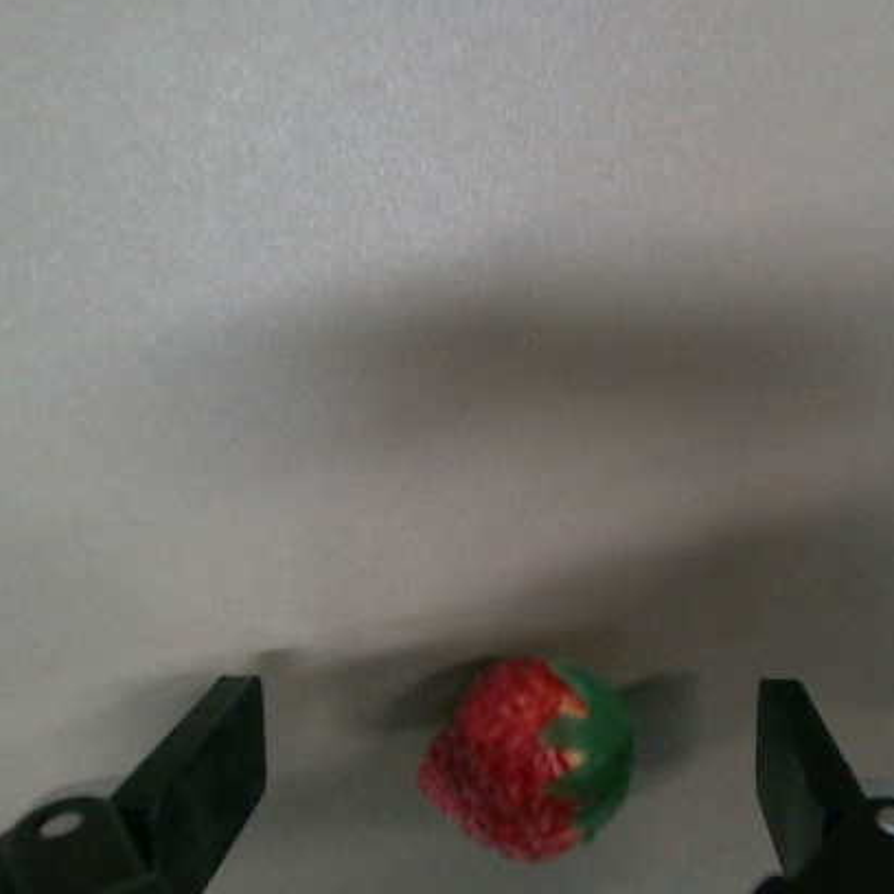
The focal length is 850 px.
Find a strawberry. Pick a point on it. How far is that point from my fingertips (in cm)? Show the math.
Where the fingertips would meet: pixel (512, 698), depth ≈ 16.4 cm
Strawberry: pixel (526, 768), depth ≈ 14.3 cm
Forward = object depth - fingertip depth = 14.3 - 16.4 = -2.1 cm
Right of the fingertips ≈ 0.4 cm
Down from the fingertips ≈ 0.4 cm
Distance = √(forward² + right² + down²) = √((-2.1)² + 0.4² + 0.4²) = 2.2 cm
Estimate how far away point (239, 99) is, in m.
0.139
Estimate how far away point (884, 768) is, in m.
0.163
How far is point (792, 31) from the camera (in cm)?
14.1
